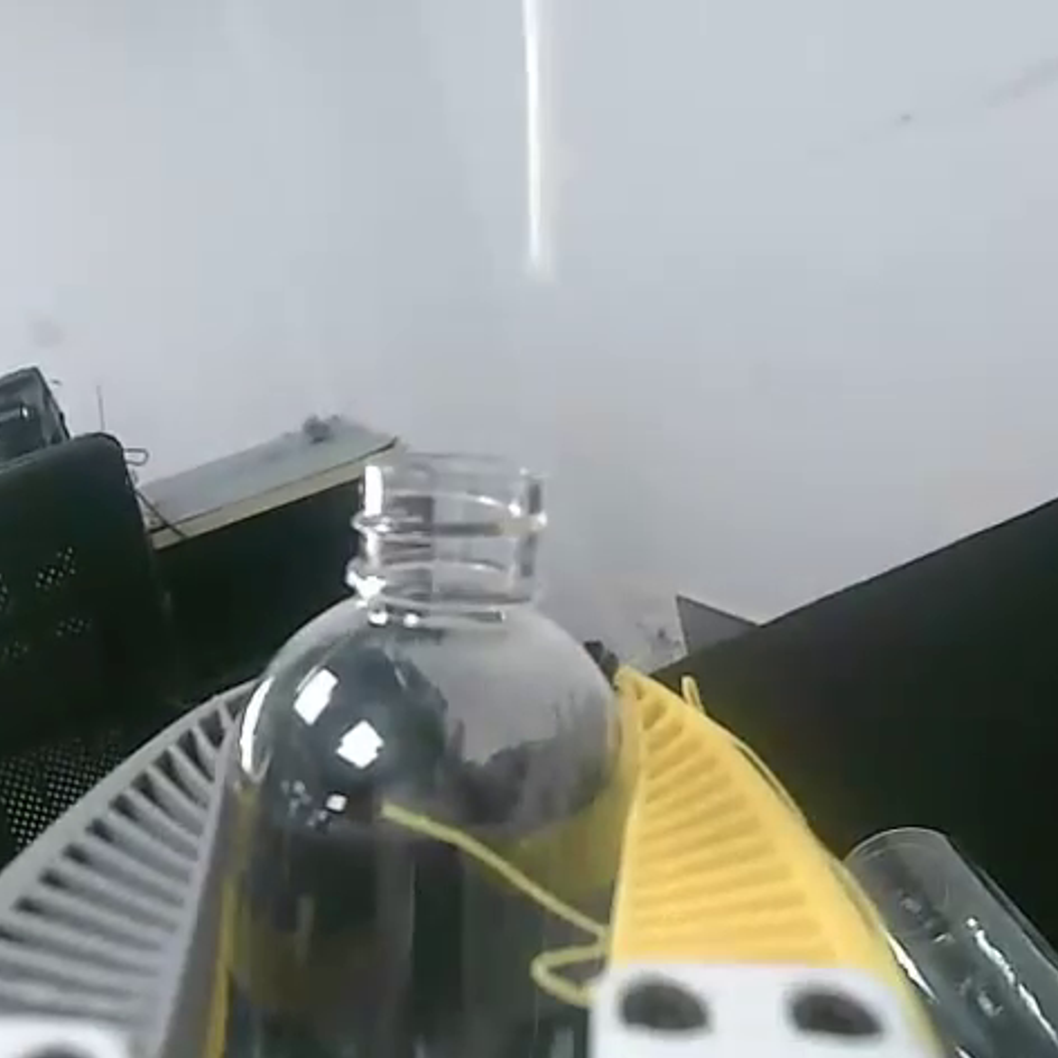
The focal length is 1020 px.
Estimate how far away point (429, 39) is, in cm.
127.5
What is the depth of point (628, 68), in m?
0.988
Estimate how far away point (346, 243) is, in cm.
145.9
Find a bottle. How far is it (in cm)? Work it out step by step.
Position in the image: (431, 778)
Endpoints: (232, 764), (626, 767)
Span in the image = sqrt((626 - 232)**2 + (767 - 764)**2) = 394 px
Actual span ~ 4.0 cm
Distance = focal length * actual span / span in the image = 1020 * 4.0 / 394 = 10.4 cm
